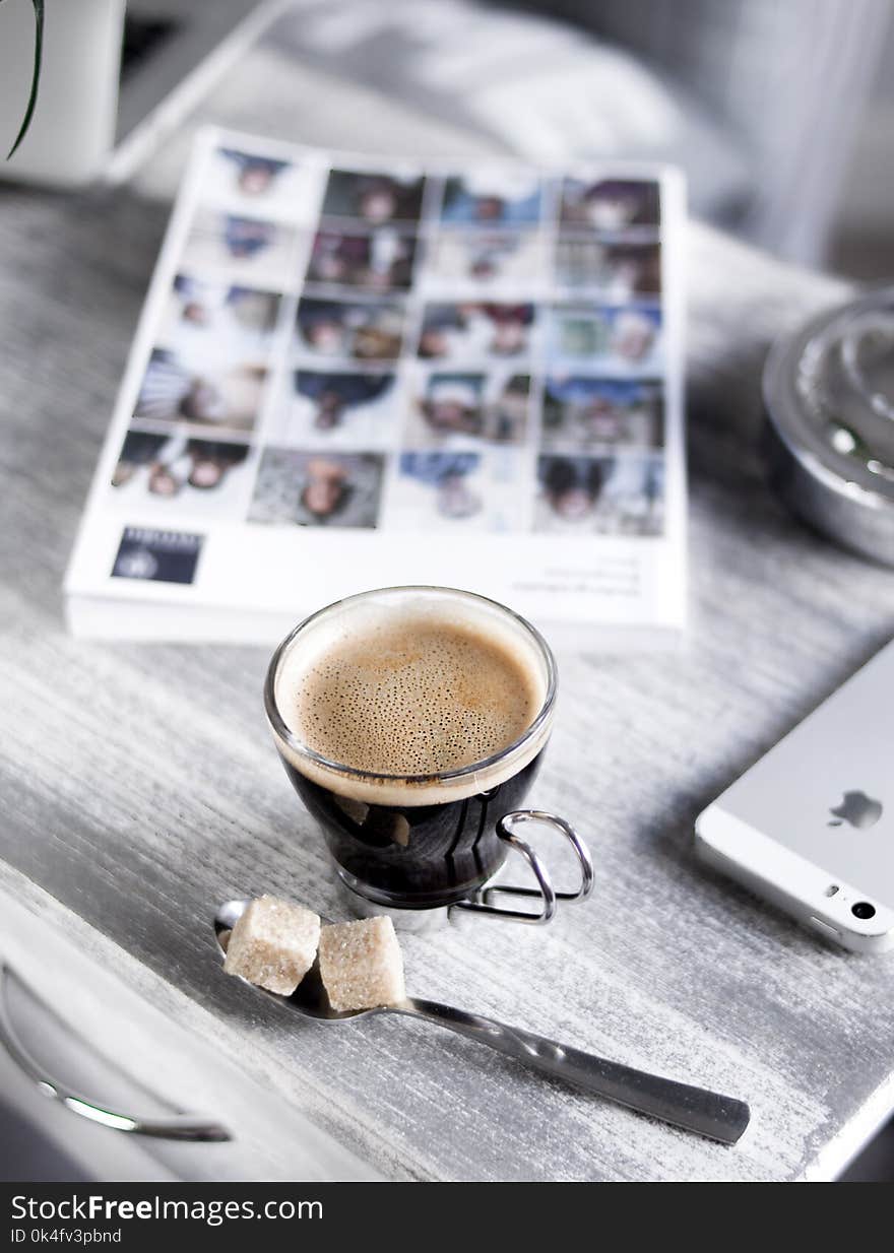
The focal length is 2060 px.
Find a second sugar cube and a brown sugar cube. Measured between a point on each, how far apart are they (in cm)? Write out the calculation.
Second sugar cube: pixel (362, 964), depth: about 43.8 cm
Brown sugar cube: pixel (273, 945), depth: about 43.8 cm
Offset across the image: about 1.9 cm
Depth offset = 43.8 - 43.8 = 0.0 cm
Distance = sqrt(offset across the image^2 + depth offset^2) = sqrt(1.9^2 + 0.0^2) = 1.9 cm
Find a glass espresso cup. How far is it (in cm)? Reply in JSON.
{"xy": [430, 807], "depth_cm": 42.9}
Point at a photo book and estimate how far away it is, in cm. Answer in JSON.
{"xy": [396, 399], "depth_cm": 58.3}
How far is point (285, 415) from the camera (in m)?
0.575
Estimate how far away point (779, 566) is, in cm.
55.2
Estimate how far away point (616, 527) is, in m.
0.545
